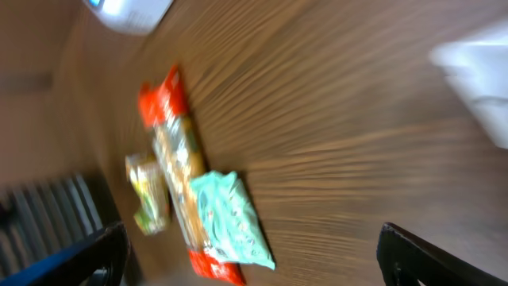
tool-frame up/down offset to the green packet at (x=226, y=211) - down 5 in
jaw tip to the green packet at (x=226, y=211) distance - 9 in
